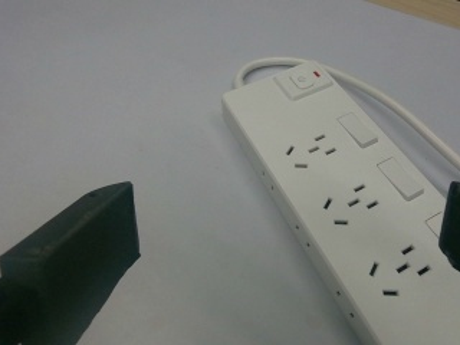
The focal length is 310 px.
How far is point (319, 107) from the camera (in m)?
0.23
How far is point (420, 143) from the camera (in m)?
0.24
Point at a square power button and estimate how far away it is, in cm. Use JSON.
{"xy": [304, 79], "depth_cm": 23.9}
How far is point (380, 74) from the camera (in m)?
0.28
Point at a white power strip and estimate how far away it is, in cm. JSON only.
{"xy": [361, 204], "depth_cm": 18.5}
